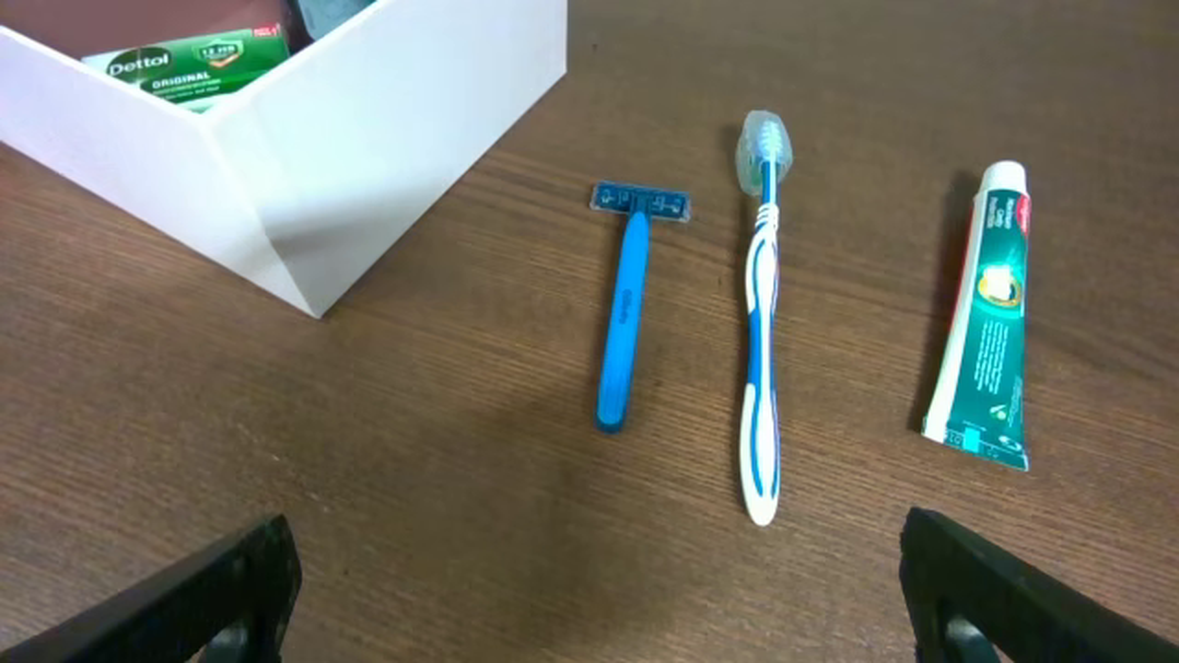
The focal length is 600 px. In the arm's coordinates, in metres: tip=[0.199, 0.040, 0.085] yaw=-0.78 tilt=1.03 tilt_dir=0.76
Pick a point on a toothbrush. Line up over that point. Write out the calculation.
Toothbrush: pixel (763, 148)
Spot straight below the gripper: (569, 633)
Error right in the image ≈ 0.080 m
Error up in the image ≈ 0.190 m
Image right, in the arm's axes = (cos(yaw), sin(yaw)) = (cos(-0.78), sin(-0.78)) = (0.711, -0.703)
Image up, in the arm's axes = (-sin(yaw), cos(yaw)) = (0.703, 0.711)
Move = error right * image right + error up * image up = 0.080 * (0.711, -0.703) + 0.190 * (0.703, 0.711) = (0.190, 0.079) m
New position = tip + move = (0.199, 0.040) + (0.190, 0.079) = (0.389, 0.119) m
Length of the move = sqrt(0.190^2 + 0.079^2) = 0.206 m
Already lined up (within 0.02 m)? 0.206 >= 0.02, so no
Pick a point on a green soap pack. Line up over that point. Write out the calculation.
Green soap pack: pixel (190, 70)
Spot straight below the gripper: (569, 633)
Error right in the image ≈ -0.178 m
Error up in the image ≈ 0.221 m
Image right, in the arm's axes = (cos(yaw), sin(yaw)) = (cos(-0.78), sin(-0.78)) = (0.711, -0.703)
Image up, in the arm's axes = (-sin(yaw), cos(yaw)) = (0.703, 0.711)
Move = error right * image right + error up * image up = -0.178 * (0.711, -0.703) + 0.221 * (0.703, 0.711) = (0.029, 0.282) m
New position = tip + move = (0.199, 0.040) + (0.029, 0.282) = (0.228, 0.322) m
Length of the move = sqrt(0.029^2 + 0.282^2) = 0.283 m
Already lined up (within 0.02 m)? 0.283 >= 0.02, so no
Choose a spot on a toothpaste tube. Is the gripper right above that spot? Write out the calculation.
Toothpaste tube: pixel (977, 407)
Spot straight below the gripper: (569, 633)
Error right in the image ≈ 0.142 m
Error up in the image ≈ 0.071 m
Image right, in the arm's axes = (cos(yaw), sin(yaw)) = (cos(-0.78), sin(-0.78)) = (0.711, -0.703)
Image up, in the arm's axes = (-sin(yaw), cos(yaw)) = (0.703, 0.711)
Move = error right * image right + error up * image up = 0.142 * (0.711, -0.703) + 0.071 * (0.703, 0.711) = (0.151, -0.049) m
New position = tip + move = (0.199, 0.040) + (0.151, -0.049) = (0.350, -0.009) m
Length of the move = sqrt(0.151^2 + (-0.049)^2) = 0.159 m
Lined up (within 0.02 m)? 0.159 >= 0.02, so no
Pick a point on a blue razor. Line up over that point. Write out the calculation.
Blue razor: pixel (645, 203)
Spot straight below the gripper: (569, 633)
Error right in the image ≈ 0.029 m
Error up in the image ≈ 0.168 m
Image right, in the arm's axes = (cos(yaw), sin(yaw)) = (cos(-0.78), sin(-0.78)) = (0.711, -0.703)
Image up, in the arm's axes = (-sin(yaw), cos(yaw)) = (0.703, 0.711)
Move = error right * image right + error up * image up = 0.029 * (0.711, -0.703) + 0.168 * (0.703, 0.711) = (0.139, 0.099) m
New position = tip + move = (0.199, 0.040) + (0.139, 0.099) = (0.338, 0.139) m
Length of the move = sqrt(0.139^2 + 0.099^2) = 0.171 m
Already lined up (within 0.02 m)? 0.171 >= 0.02, so no
